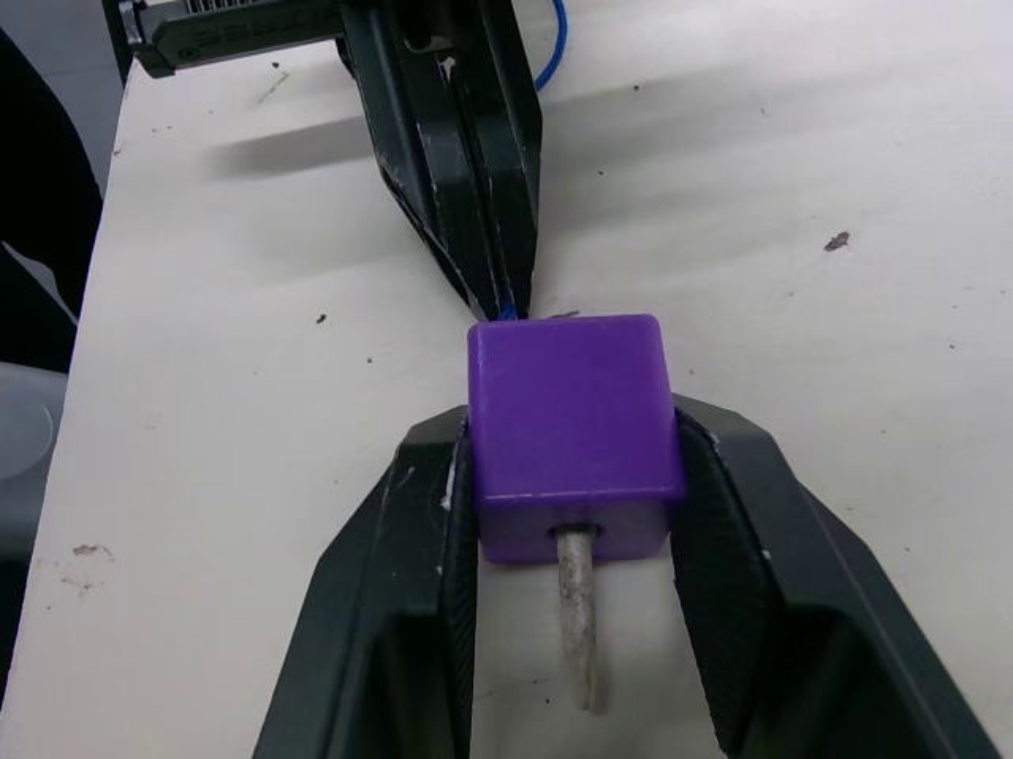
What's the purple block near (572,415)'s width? Looks like 1.0 in.
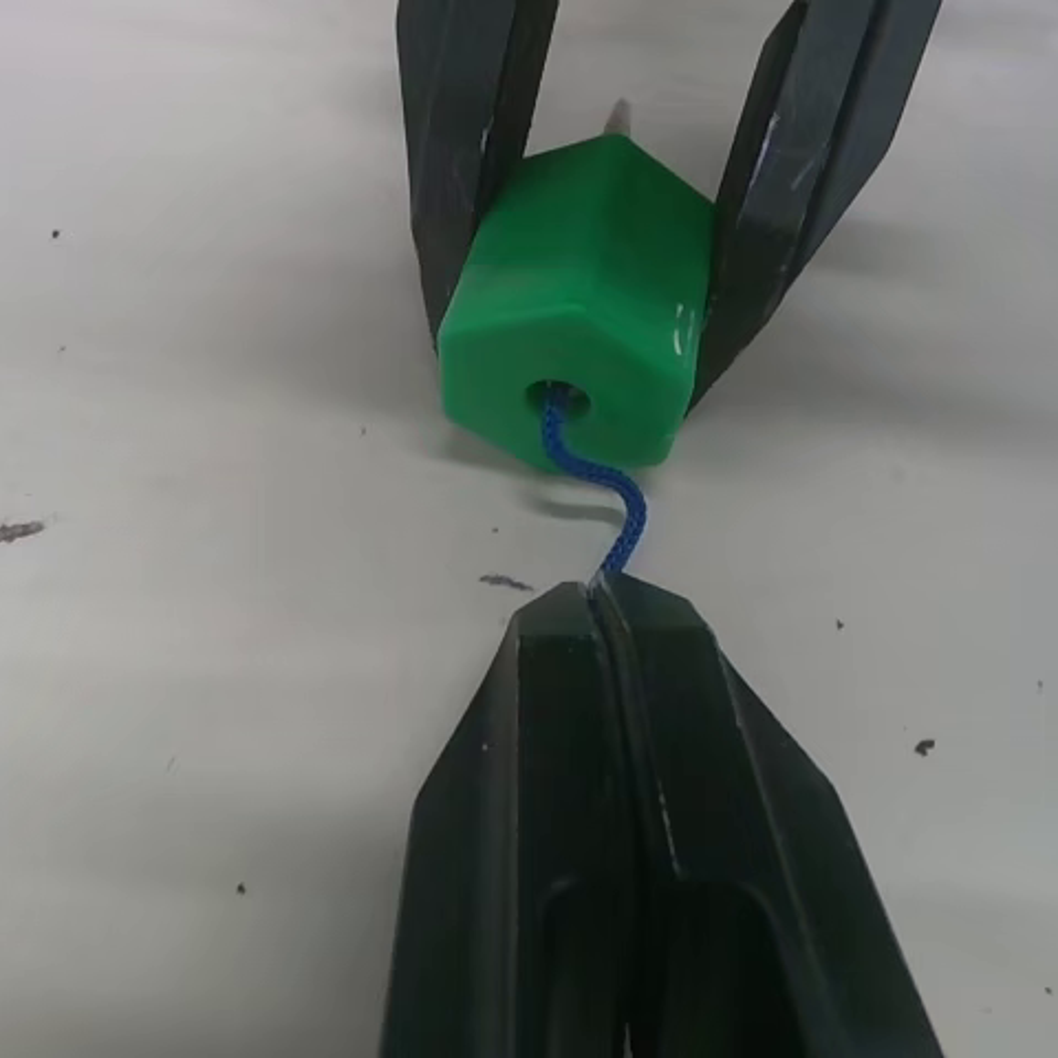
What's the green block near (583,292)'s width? Looks like 1.1 in.
